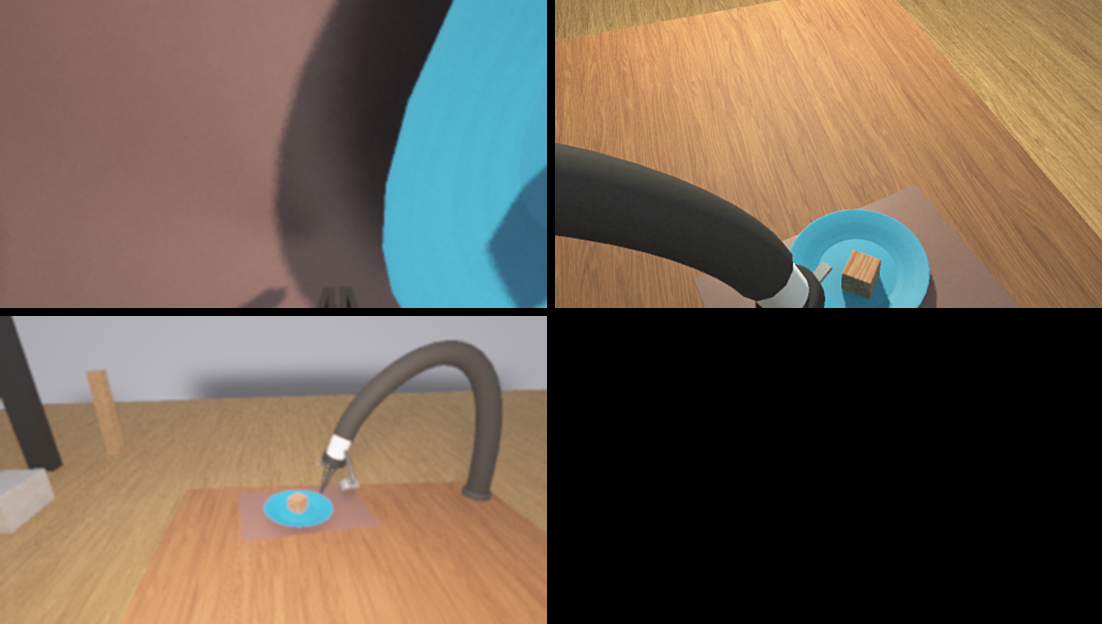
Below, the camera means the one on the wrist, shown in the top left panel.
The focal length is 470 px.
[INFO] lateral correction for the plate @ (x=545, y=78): Right
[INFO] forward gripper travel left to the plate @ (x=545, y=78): 0.8 in
